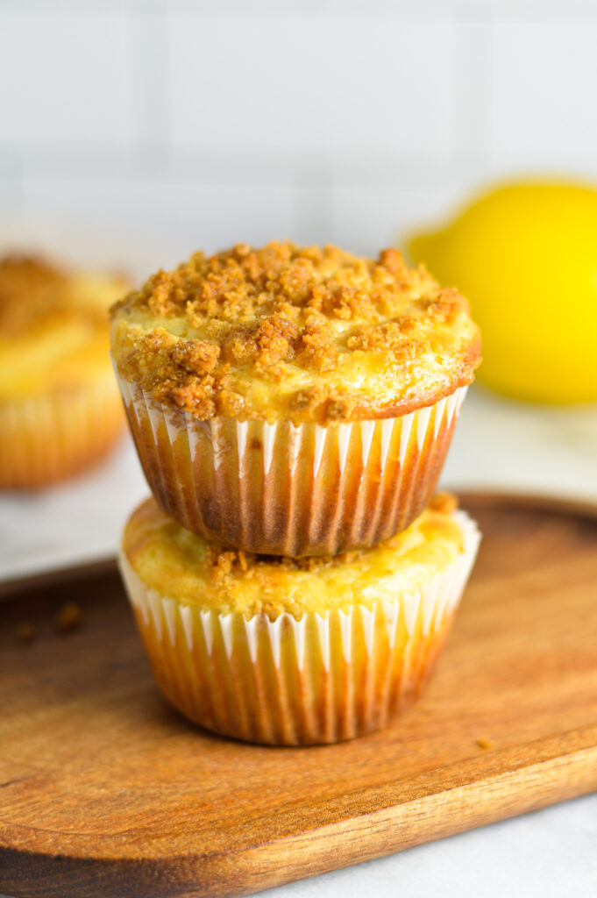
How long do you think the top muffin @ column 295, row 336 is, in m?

That's around 0.070 meters.

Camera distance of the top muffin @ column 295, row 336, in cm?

Somewhere near 30.5 centimeters.

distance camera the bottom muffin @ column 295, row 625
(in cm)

The depth is 31.9 centimeters.

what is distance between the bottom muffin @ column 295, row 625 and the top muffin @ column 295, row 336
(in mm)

It comes to 58 millimeters.

